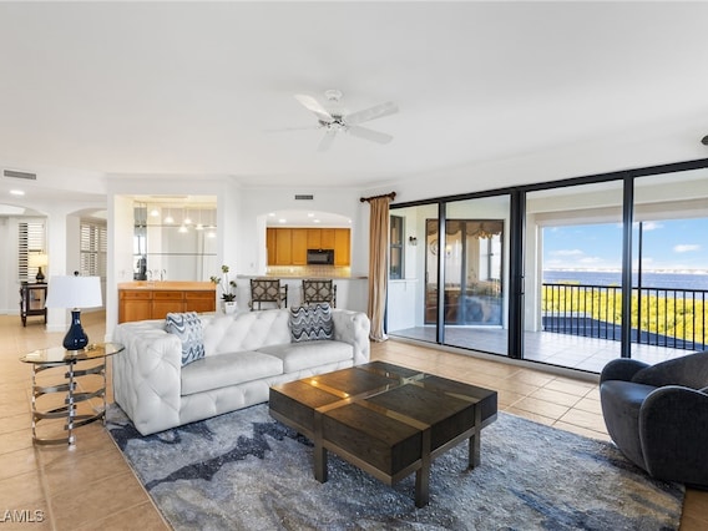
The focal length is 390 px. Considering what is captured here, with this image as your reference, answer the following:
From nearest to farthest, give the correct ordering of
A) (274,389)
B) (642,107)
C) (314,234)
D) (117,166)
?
(274,389), (642,107), (117,166), (314,234)

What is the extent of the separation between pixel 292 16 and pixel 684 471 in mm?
3370

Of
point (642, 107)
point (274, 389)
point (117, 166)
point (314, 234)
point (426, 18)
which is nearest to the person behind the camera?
point (426, 18)

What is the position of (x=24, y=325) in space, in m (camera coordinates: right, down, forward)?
(-6.21, 1.14, 7.37)

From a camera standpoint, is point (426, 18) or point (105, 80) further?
point (105, 80)

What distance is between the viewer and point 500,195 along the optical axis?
5.15 m

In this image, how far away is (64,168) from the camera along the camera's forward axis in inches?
225

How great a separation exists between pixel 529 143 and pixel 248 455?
414 centimetres

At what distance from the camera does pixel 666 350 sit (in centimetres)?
549

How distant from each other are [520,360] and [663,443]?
2767 mm

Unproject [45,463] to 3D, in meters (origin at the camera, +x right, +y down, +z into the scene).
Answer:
(-1.95, 1.25, 2.47)

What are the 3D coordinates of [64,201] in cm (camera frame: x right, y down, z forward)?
(-521, -115, 703)

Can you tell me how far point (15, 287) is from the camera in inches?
349

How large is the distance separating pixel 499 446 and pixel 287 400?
151 centimetres

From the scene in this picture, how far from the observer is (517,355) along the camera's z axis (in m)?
4.96

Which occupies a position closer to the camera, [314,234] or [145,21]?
[145,21]

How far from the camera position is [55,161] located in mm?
5329

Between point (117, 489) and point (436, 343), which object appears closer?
point (117, 489)

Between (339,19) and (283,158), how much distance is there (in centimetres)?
306

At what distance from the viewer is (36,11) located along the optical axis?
2.13 meters

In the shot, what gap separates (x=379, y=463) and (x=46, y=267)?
931cm

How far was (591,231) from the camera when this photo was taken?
6.48 m

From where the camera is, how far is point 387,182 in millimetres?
6520
